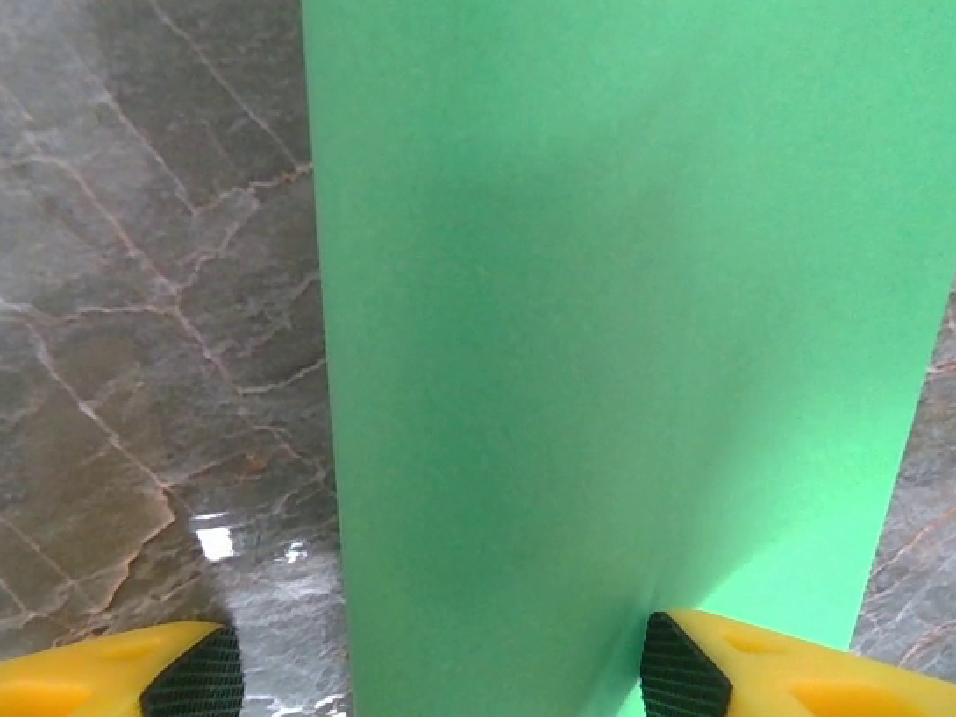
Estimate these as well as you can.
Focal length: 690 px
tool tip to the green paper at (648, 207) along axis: 0.009 m
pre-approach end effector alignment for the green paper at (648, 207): right by 0.023 m, up by 0.056 m
